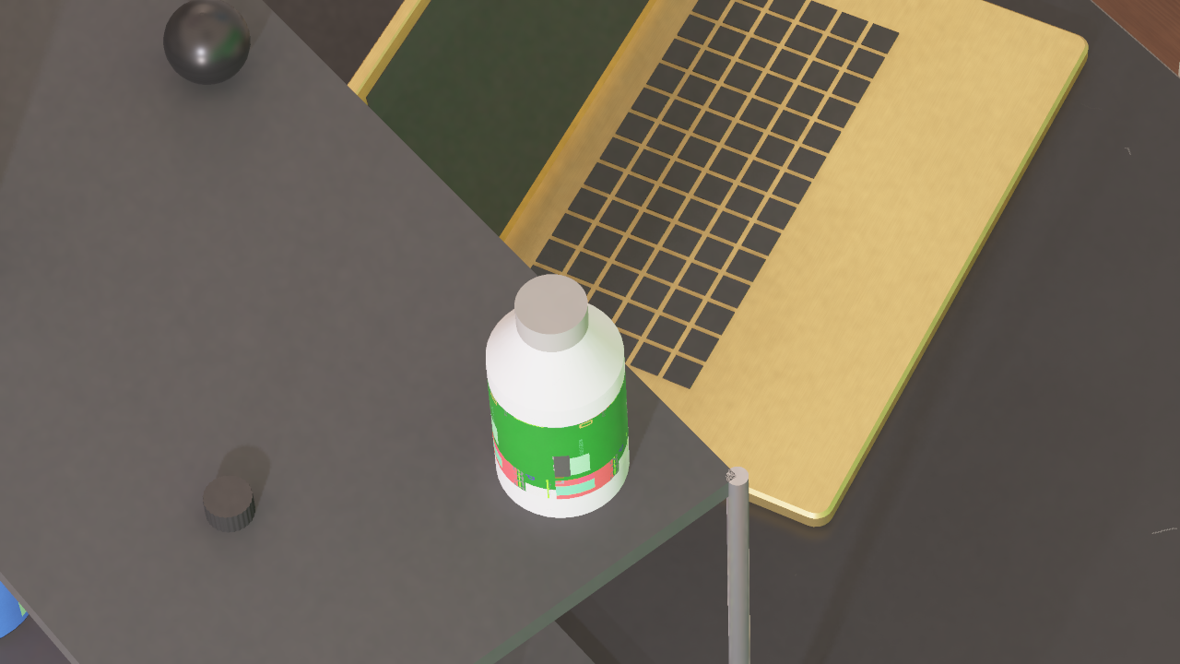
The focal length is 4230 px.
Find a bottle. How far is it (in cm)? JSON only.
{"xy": [558, 400], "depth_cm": 174.2}
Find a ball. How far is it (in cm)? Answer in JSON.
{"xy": [206, 41], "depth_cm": 192.0}
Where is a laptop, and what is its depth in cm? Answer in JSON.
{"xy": [739, 188], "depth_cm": 229.2}
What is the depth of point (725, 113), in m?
2.32
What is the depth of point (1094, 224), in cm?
228.6
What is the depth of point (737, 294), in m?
2.25
